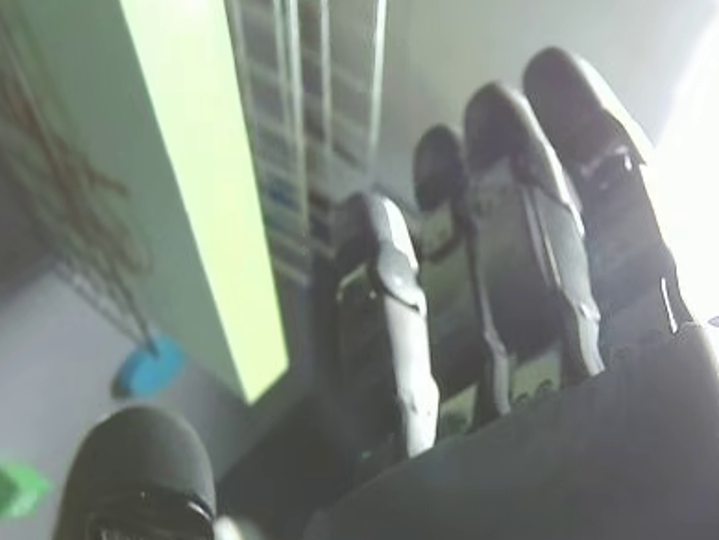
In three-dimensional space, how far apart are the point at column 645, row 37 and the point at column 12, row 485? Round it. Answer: 21 inches
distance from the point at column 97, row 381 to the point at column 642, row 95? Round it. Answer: 17 inches
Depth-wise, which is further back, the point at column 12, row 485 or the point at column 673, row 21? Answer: the point at column 12, row 485
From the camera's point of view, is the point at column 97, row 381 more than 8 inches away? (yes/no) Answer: yes
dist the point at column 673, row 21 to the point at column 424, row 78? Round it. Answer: 7 inches
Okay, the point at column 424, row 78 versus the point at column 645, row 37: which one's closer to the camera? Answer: the point at column 645, row 37
